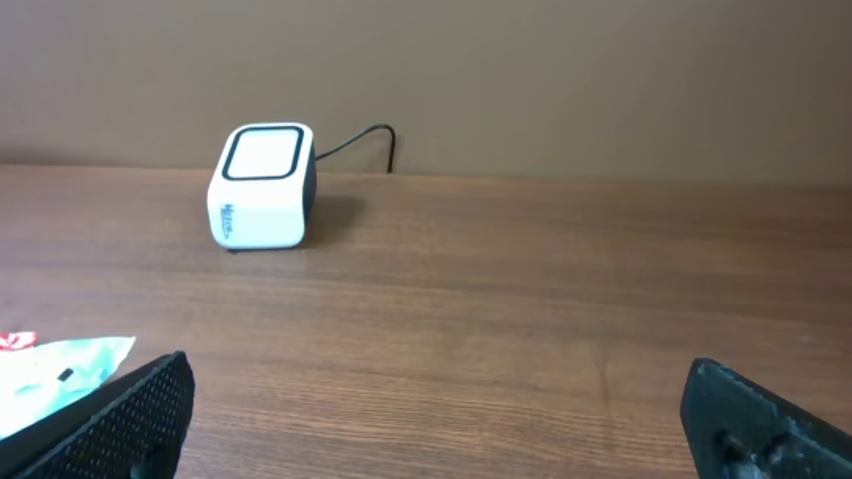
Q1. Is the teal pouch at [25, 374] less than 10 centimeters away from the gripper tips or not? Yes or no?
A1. no

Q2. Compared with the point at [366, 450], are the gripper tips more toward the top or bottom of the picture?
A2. top

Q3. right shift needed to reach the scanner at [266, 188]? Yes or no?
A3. no

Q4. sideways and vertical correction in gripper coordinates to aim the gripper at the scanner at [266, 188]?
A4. 6.3 inches left and 4.7 inches down

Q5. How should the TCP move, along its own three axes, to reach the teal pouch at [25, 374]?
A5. 9.5 inches left, 5.8 inches down and 5.9 inches forward

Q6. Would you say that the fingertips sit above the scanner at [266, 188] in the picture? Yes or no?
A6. no

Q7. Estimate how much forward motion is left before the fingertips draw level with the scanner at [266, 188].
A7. 14.1 inches

